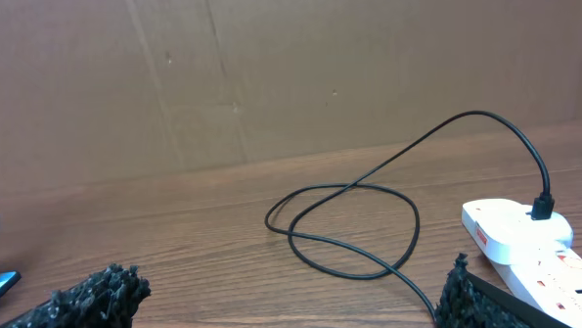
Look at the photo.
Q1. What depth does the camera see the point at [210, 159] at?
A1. 66.8 centimeters

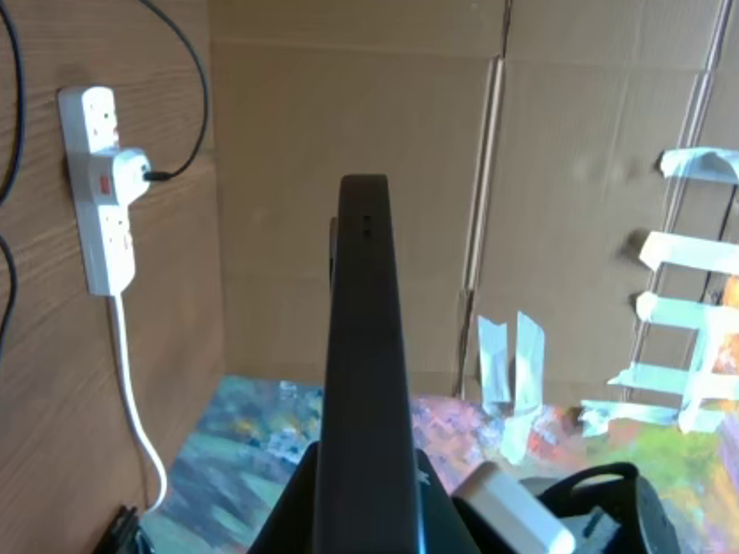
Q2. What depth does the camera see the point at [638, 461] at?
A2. 110.0 centimeters

